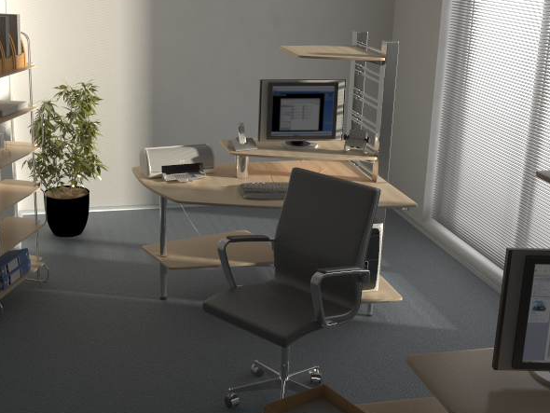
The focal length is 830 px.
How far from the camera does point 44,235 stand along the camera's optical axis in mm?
5919

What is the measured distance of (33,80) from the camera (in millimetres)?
6035

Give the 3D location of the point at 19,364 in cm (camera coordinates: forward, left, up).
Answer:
(419, 131, -81)

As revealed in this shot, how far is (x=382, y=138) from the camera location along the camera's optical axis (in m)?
4.88

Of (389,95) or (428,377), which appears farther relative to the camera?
(389,95)

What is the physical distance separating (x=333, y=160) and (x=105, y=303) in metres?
1.71

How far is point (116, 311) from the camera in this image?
15.8 ft

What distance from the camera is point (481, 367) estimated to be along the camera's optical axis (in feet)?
8.52

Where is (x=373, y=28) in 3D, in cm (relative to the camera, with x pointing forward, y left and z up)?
(664, -78, 142)

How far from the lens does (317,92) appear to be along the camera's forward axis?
495 cm

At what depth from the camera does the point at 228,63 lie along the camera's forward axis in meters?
6.41

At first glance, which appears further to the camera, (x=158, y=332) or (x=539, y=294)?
(x=158, y=332)

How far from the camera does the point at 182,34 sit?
20.5ft

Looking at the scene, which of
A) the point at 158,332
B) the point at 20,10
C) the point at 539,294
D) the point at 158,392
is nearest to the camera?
the point at 539,294

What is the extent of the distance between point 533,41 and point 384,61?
41.7 inches

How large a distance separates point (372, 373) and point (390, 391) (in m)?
0.18

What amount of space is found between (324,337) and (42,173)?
7.81ft

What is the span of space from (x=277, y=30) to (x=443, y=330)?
2787 millimetres

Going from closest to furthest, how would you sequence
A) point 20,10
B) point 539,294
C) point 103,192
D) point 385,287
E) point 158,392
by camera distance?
point 539,294, point 158,392, point 385,287, point 20,10, point 103,192

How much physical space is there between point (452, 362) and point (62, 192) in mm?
3749

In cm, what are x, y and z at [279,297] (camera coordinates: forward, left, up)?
(386, -2, -42)

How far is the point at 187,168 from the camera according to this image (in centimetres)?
498

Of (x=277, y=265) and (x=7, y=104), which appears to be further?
(x=7, y=104)
